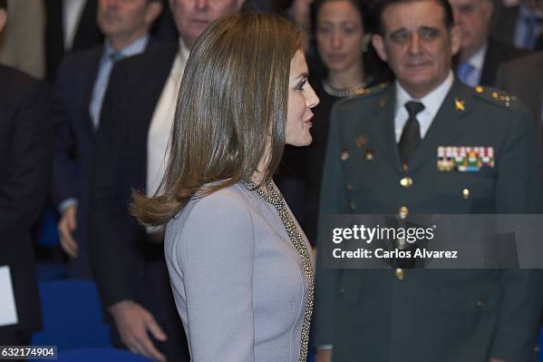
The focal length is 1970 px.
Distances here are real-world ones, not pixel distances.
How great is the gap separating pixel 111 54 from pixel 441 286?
3697 mm

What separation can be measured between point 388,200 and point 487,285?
44 cm

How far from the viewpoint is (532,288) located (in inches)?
246

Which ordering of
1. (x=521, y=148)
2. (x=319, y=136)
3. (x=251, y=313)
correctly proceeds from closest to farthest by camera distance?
1. (x=251, y=313)
2. (x=521, y=148)
3. (x=319, y=136)

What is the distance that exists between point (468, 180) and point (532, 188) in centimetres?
21

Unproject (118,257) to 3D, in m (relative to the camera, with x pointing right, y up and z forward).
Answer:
(-0.55, -0.27, 7.06)

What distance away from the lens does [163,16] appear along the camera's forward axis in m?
10.4

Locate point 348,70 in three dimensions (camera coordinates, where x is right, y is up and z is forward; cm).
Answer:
(33, 48, 855)

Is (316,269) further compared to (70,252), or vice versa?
(70,252)

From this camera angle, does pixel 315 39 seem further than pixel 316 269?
Yes

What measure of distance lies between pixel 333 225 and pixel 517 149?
26.5 inches

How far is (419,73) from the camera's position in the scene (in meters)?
6.55

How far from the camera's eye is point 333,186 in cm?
675

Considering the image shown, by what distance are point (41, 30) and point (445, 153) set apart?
4585 mm

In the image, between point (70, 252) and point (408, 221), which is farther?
point (70, 252)

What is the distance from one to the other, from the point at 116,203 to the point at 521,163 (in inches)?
64.0

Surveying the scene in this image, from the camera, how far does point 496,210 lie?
6.29 metres

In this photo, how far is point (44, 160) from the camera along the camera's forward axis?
6914 millimetres

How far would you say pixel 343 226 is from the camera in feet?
21.3

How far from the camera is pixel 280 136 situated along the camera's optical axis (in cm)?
425

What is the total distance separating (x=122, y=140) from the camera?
23.2 ft

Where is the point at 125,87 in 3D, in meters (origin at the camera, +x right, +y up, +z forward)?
(-0.53, 0.34, 7.11)

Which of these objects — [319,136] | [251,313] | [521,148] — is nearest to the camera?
[251,313]
